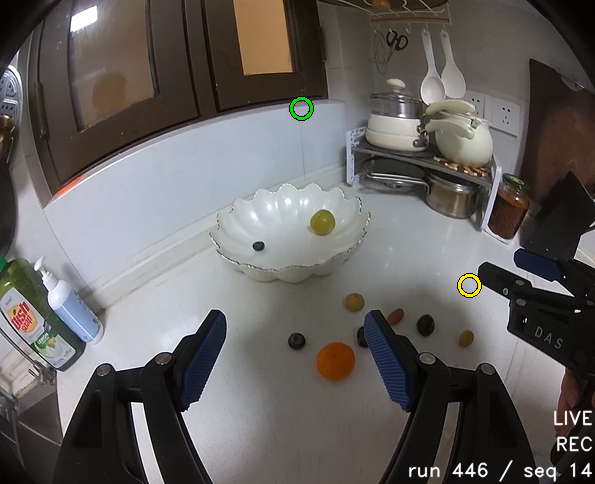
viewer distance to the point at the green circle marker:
48 centimeters
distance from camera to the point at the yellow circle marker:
31 centimeters
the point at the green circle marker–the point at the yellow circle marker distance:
53 centimeters
